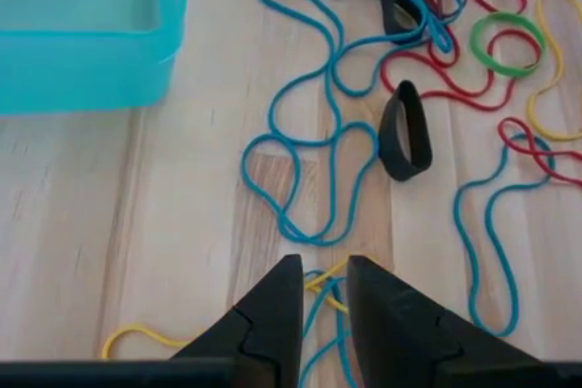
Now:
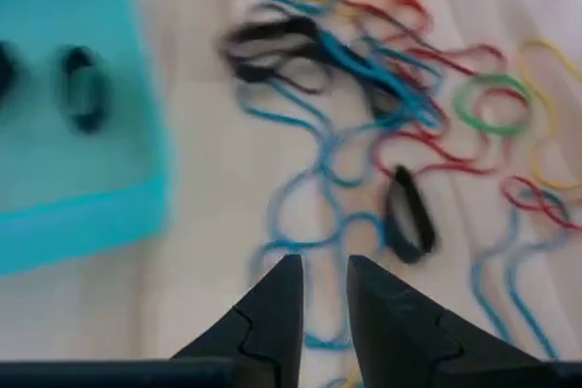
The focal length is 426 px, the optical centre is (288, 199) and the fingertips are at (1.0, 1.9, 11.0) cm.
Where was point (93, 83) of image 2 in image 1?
out of view
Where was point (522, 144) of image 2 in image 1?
[524, 89]
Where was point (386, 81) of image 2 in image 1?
out of view
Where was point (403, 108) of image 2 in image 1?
[419, 29]
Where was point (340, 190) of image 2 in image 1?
[342, 97]
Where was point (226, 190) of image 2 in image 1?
[228, 75]
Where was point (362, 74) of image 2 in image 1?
out of view
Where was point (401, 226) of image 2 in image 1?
[398, 143]
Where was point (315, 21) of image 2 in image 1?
out of view
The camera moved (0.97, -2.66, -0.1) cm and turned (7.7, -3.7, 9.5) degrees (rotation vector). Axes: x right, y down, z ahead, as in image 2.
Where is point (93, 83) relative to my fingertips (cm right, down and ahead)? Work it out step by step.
In image 1: out of view, so can't triangulate
Estimated depth ≈ 26.1 cm
Right of the camera = (x - centre x) × depth / focal length = (93 - 288) × 26.1 / 426 = -11.9 cm
Down from the camera = (y - centre y) × depth / focal length = (83 - 199) × 26.1 / 426 = -7.1 cm
Offset = (right, down, depth) - fingertips = (-11.9, -7.1, 26.1) - (1.0, 1.9, 11.0) = (-12.9, -9.0, 15.1) cm
Is that point where the fingertips would close? no
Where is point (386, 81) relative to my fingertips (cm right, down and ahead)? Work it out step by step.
In image 1: out of view, so can't triangulate
Estimated depth ≈ 27.6 cm
Right of the camera = (x - centre x) × depth / focal length = (386 - 288) × 27.6 / 426 = 6.3 cm
Down from the camera = (y - centre y) × depth / focal length = (81 - 199) × 27.6 / 426 = -7.6 cm
Offset = (right, down, depth) - fingertips = (6.3, -7.6, 27.6) - (1.0, 1.9, 11.0) = (5.3, -9.5, 16.6) cm
Is that point where the fingertips would close? no
